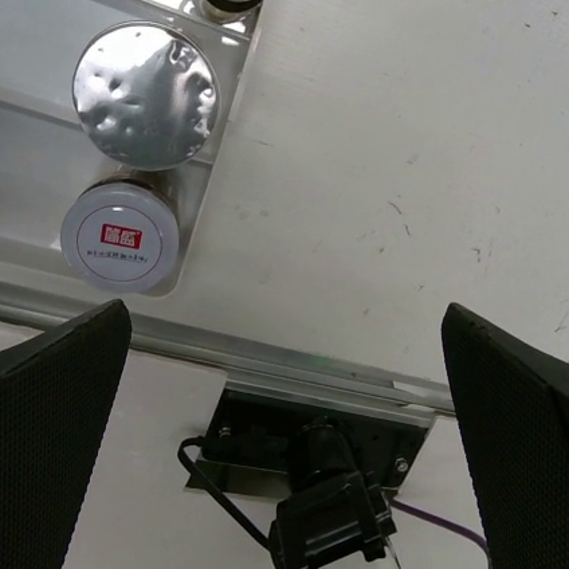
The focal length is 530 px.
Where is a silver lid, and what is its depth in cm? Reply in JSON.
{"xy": [146, 91], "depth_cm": 20.5}
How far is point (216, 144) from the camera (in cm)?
36.4
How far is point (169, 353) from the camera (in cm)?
43.0
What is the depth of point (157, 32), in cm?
20.0
